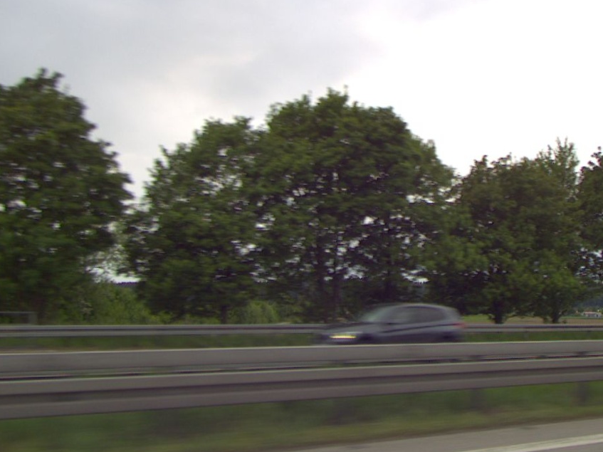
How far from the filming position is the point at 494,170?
37213mm

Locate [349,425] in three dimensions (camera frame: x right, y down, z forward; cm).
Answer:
(55, 220, 788)

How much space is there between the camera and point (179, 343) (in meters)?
22.5

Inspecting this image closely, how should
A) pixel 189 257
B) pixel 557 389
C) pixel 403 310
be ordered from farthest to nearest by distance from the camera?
pixel 403 310 > pixel 189 257 > pixel 557 389

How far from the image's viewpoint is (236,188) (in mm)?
28069

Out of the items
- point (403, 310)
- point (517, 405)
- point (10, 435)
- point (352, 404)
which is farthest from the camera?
point (403, 310)

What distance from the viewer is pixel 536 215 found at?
116ft

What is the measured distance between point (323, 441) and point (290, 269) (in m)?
25.7

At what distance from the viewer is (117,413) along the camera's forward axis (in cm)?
635

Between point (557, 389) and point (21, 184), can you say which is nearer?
point (557, 389)

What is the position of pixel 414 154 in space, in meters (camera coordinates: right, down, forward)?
(4.88, -2.91, 30.21)

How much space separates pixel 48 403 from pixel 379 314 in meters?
30.7

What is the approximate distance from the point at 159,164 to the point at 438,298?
18.4 m

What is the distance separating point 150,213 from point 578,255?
1022 inches

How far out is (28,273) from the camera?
82.3ft

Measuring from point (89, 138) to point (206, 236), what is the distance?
5.61 metres

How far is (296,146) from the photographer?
31195 millimetres

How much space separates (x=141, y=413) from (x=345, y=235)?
996 inches

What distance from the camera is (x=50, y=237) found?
2512cm

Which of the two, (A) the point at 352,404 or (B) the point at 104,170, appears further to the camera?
(B) the point at 104,170

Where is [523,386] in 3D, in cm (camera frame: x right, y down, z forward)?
(284, 197, 865)

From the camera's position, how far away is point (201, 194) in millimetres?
28829

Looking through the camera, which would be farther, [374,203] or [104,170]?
[374,203]
